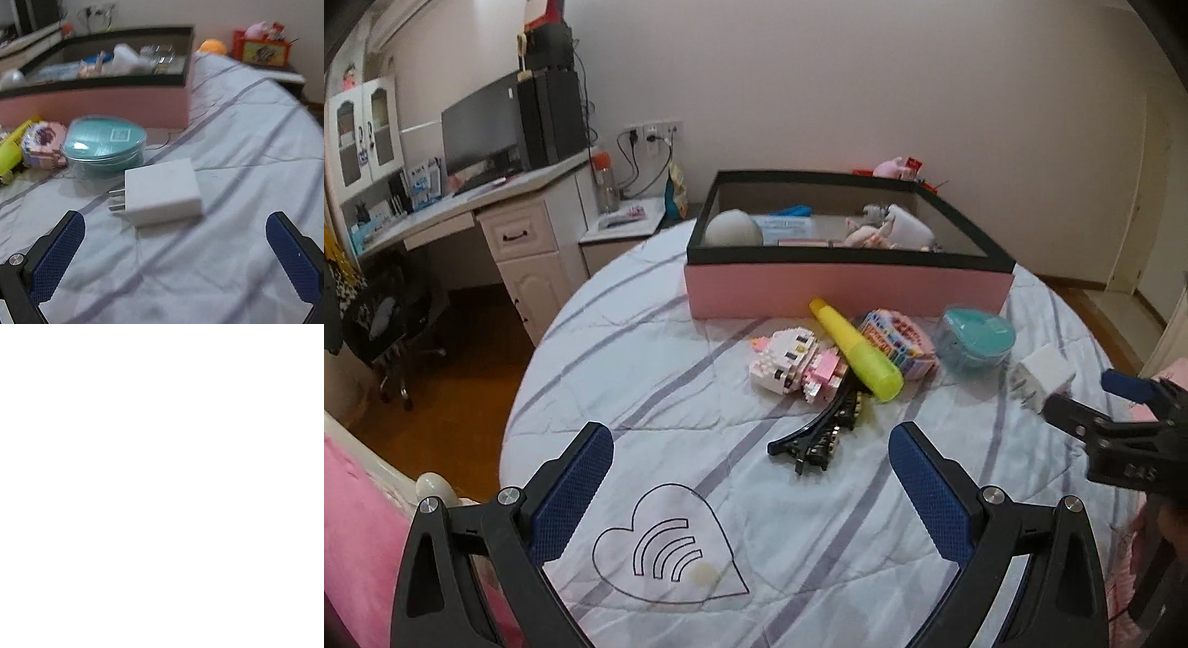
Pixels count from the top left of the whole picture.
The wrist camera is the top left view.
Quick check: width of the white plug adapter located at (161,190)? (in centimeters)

I'd say 4.2 cm.

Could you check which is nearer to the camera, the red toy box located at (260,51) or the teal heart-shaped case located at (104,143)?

That's the teal heart-shaped case.

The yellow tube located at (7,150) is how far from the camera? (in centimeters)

It's 16.5 cm away.

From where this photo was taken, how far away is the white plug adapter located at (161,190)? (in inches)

Maybe 5.5 in.

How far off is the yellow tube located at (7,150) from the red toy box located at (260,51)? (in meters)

It's about 1.247 m.

